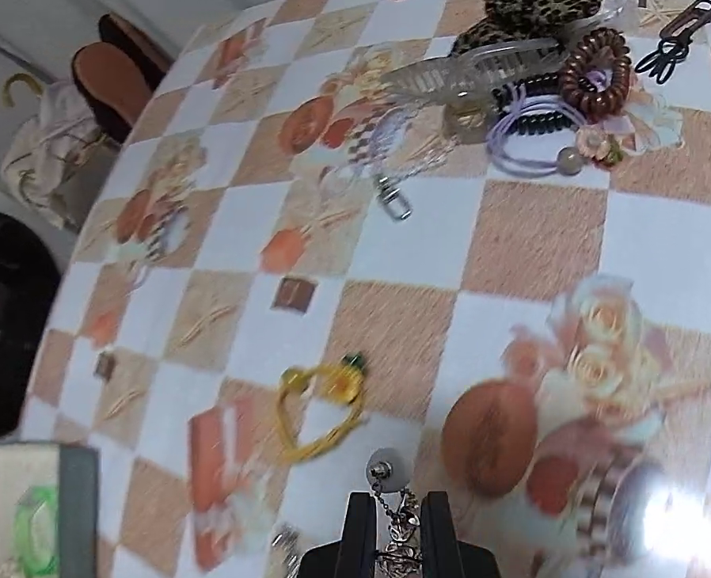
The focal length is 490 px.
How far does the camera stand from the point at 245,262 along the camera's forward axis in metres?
0.305

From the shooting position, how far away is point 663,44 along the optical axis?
0.232m

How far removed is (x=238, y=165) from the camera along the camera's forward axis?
0.353 meters

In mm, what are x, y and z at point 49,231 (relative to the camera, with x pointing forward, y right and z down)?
(949, -691, -163)

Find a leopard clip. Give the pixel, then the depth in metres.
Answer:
(533, 5), 0.232 metres

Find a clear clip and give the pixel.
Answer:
[471,63]

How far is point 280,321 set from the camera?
273mm

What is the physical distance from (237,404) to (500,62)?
243mm

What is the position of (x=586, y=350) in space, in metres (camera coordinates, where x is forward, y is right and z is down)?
(0.191, 0.098, 0.023)

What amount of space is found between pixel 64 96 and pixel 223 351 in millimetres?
842

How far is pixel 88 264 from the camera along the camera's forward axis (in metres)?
0.405

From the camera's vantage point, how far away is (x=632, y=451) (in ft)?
0.540

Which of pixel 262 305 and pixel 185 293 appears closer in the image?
pixel 262 305

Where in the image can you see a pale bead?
(396,531)

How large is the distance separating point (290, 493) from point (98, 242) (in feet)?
1.033

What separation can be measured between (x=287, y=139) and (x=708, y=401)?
303 mm

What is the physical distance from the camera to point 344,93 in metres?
0.332

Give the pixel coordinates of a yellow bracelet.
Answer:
(321, 413)

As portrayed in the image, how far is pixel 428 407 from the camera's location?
213 mm

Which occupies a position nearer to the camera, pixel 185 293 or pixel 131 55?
pixel 185 293

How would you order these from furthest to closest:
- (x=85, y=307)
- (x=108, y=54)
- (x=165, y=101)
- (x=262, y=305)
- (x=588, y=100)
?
1. (x=108, y=54)
2. (x=165, y=101)
3. (x=85, y=307)
4. (x=262, y=305)
5. (x=588, y=100)
